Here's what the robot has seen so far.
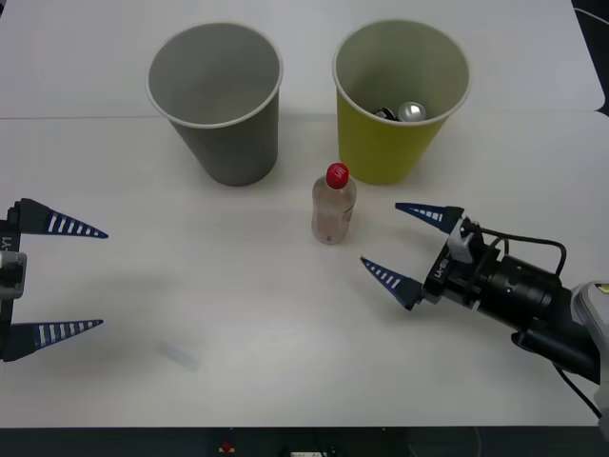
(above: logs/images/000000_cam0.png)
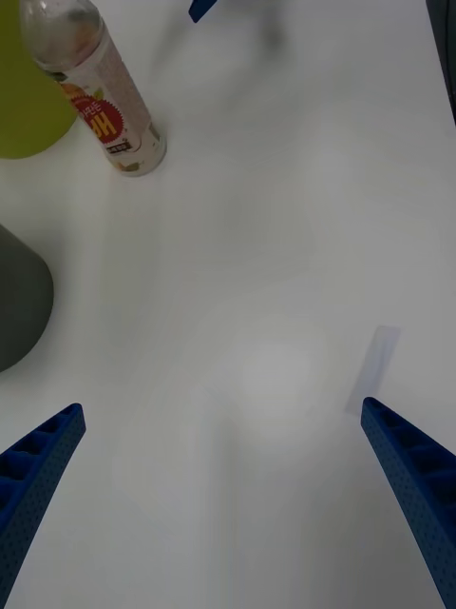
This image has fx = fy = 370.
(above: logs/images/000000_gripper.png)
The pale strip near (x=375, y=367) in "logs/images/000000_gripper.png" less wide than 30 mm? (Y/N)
Y

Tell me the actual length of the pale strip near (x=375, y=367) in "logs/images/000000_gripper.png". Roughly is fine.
about 83 mm

